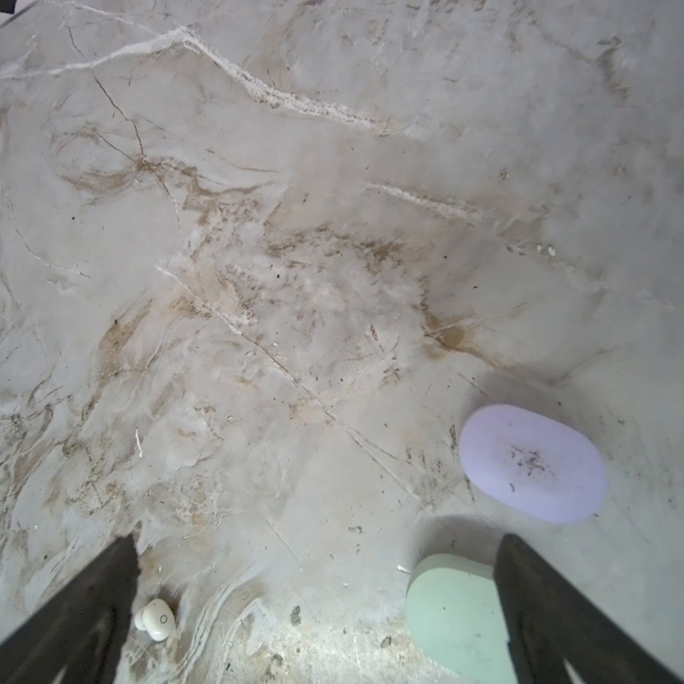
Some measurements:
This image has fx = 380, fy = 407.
Query: Which side of the image centre has room free of the lavender case seen at (533, 462), right or left?
1. right
2. left
Result: 2
Query: Suppose the picture is rotated 270 degrees clockwise. Is the lavender case seen at (533, 462) then in the bottom or top half?
1. bottom
2. top
Result: 2
